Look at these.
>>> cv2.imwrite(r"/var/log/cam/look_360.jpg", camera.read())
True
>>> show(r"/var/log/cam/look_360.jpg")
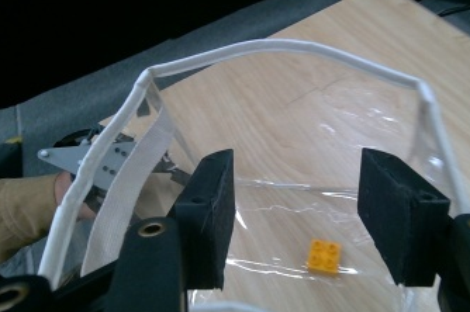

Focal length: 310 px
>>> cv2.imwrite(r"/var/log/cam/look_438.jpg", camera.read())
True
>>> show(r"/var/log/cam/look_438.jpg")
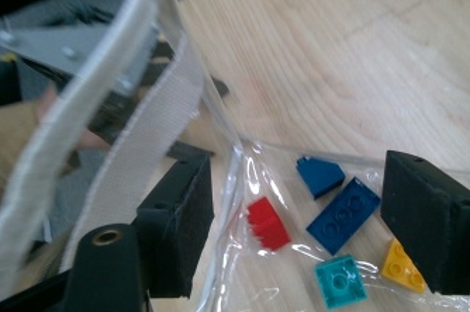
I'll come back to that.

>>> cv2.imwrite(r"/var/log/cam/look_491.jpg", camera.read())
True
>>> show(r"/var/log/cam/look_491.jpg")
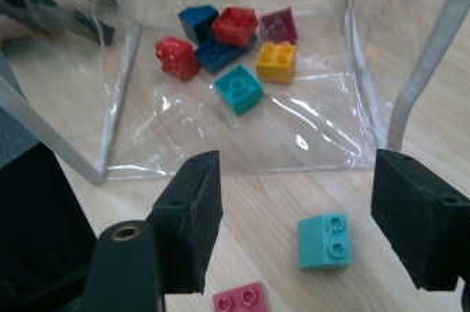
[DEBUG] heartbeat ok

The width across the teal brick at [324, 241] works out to 3 cm.
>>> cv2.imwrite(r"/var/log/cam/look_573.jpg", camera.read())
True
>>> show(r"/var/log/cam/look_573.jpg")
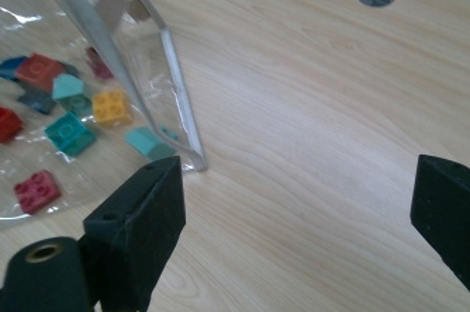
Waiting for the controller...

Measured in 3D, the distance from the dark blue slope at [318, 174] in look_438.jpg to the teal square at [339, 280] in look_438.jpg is 8 cm.
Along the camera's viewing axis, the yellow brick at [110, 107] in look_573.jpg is 31 cm out.
